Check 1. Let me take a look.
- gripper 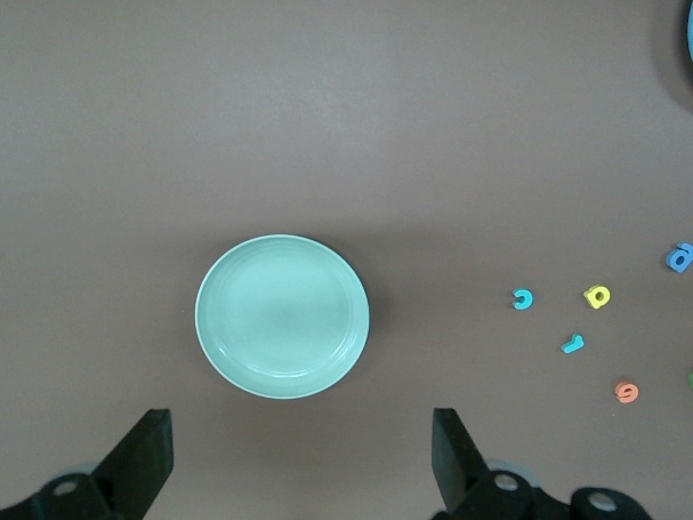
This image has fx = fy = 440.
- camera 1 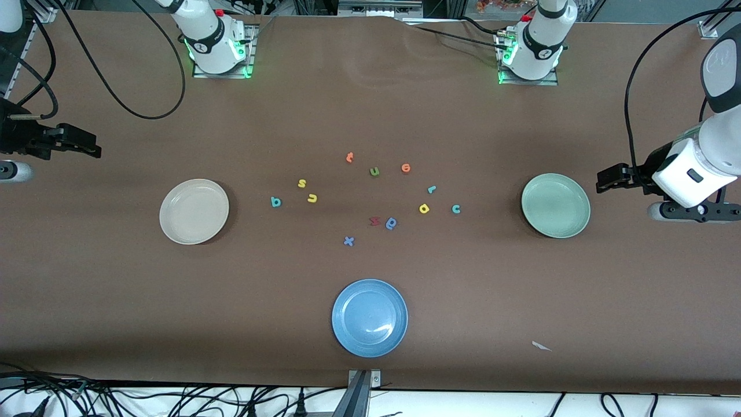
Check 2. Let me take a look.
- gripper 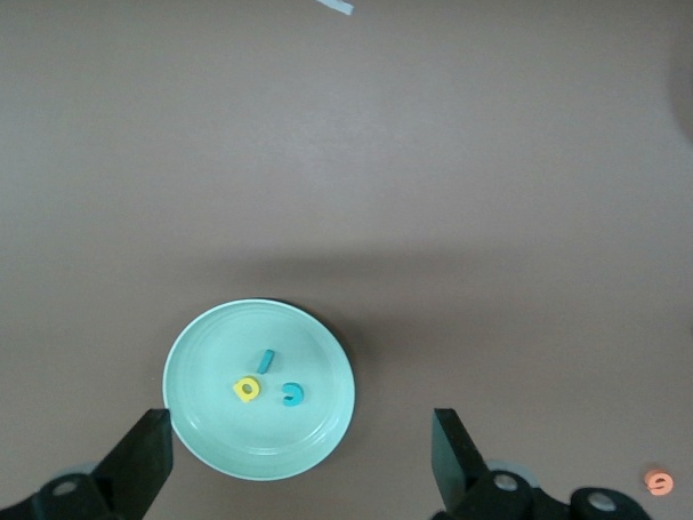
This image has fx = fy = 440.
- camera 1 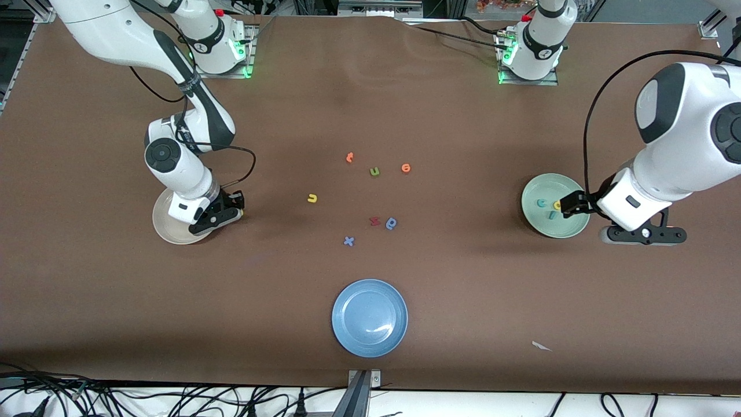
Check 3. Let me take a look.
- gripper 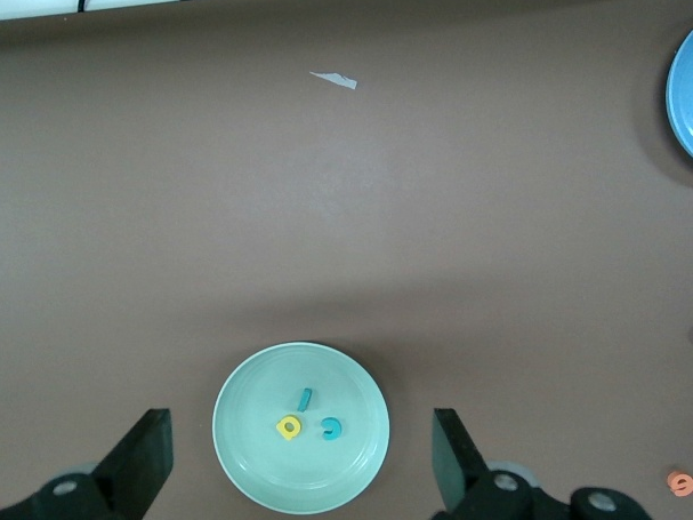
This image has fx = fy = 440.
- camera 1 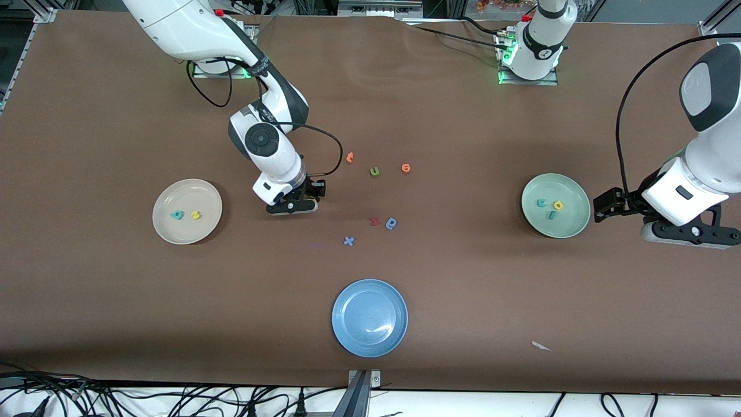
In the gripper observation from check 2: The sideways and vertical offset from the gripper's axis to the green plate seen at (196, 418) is 13.5 centimeters left and 14.6 centimeters down.
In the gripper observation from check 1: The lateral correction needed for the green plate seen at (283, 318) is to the left.
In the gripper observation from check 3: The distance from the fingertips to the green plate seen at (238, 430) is 38.8 centimeters.
